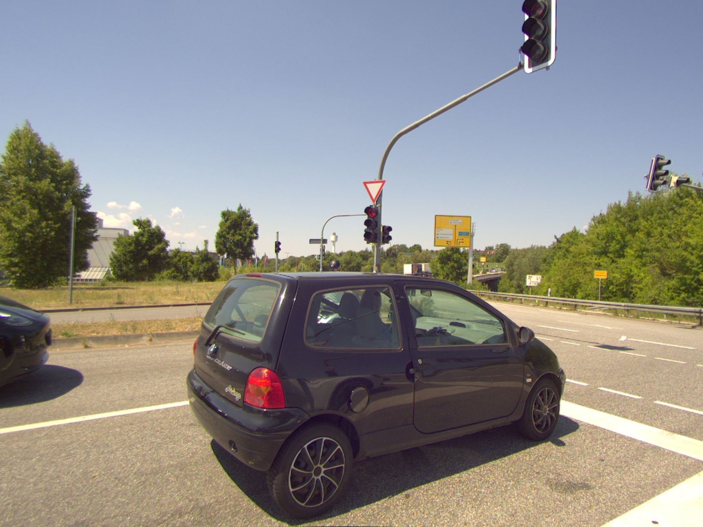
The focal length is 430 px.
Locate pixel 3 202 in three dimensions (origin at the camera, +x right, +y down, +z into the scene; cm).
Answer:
(-1799, -304, 2232)

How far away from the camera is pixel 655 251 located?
31.7 meters

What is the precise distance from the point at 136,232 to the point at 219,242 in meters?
7.59

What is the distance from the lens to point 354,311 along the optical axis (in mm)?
3284

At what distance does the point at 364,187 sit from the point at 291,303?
39.5 ft

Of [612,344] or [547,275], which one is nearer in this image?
[612,344]

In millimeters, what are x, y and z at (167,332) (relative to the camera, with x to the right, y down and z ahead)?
(-3451, 1242, 8076)

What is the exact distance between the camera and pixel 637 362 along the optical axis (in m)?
7.64

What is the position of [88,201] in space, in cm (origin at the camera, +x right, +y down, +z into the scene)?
(-1451, -327, 2376)

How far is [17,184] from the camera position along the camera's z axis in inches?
856

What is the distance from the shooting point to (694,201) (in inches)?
1174

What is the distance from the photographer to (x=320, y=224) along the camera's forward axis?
33744 mm

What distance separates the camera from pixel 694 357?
8.50m

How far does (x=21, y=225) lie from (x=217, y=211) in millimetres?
24357

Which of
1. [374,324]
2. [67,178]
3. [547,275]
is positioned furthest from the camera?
[547,275]

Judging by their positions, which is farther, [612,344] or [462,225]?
[462,225]

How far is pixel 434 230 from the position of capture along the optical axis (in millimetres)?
49749

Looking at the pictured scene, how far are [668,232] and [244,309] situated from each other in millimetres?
36284

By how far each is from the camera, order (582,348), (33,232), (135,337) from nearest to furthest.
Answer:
(135,337) < (582,348) < (33,232)

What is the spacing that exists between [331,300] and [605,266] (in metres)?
39.4

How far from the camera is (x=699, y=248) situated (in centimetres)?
2625

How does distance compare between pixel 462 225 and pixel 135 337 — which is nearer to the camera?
pixel 135 337

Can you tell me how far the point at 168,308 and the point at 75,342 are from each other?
7.19 meters
